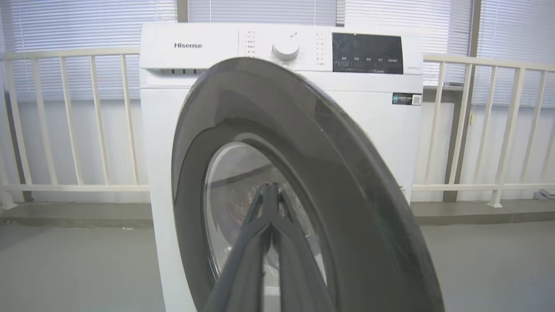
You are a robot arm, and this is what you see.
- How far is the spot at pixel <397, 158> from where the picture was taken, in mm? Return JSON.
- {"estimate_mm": 467}
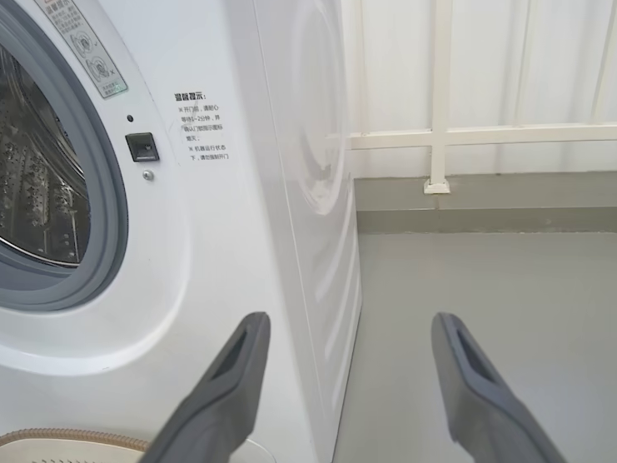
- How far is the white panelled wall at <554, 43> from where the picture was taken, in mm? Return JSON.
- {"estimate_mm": 885}
